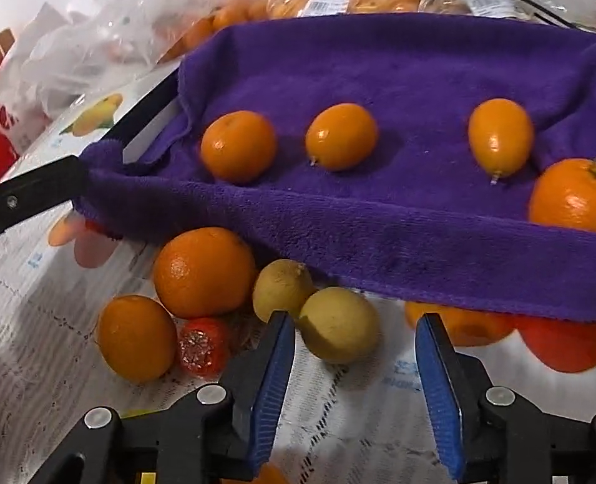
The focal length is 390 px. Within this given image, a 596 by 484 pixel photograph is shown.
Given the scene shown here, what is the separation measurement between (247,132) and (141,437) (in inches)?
6.07

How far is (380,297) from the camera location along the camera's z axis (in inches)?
5.77

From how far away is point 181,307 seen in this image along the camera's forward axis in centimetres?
13.5

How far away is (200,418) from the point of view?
0.073m

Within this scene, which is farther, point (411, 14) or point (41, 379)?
point (411, 14)

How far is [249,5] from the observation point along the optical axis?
1.282ft

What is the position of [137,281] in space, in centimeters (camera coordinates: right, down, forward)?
(-8.3, 2.1, 18.5)

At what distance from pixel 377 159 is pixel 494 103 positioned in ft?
0.215

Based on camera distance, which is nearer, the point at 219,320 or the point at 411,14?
the point at 219,320

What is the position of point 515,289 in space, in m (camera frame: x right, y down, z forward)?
(0.074, 0.017, 0.116)

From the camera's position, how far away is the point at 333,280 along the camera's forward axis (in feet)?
0.498

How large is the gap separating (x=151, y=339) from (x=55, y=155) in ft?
0.948

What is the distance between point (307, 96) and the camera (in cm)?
24.9

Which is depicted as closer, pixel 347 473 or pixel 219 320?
pixel 347 473

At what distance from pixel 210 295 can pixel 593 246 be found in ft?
0.432

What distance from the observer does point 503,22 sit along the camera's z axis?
0.214 metres

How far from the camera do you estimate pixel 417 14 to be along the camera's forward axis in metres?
0.242

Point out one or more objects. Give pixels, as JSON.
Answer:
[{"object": "white lace tablecloth", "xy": [563, 393]}]
